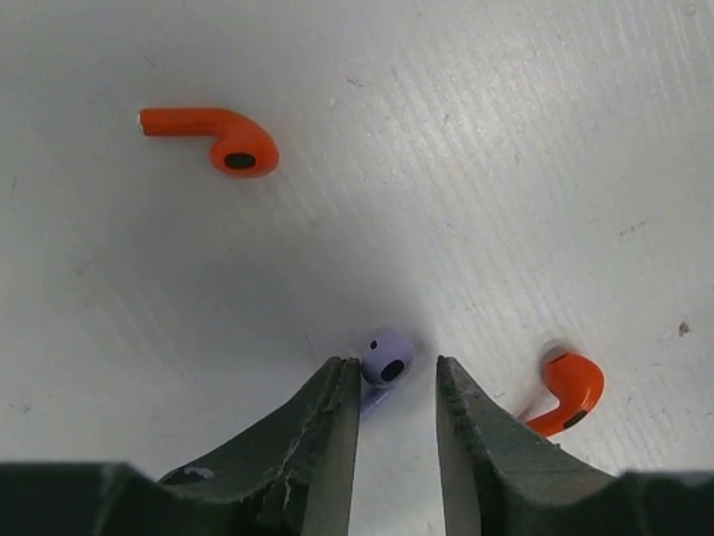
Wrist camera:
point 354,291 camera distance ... 15.0 cm
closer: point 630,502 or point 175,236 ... Point 630,502
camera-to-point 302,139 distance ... 14.0 cm
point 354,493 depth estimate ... 16.6 cm
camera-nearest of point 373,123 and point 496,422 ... Point 496,422
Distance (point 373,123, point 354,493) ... 10.6 cm
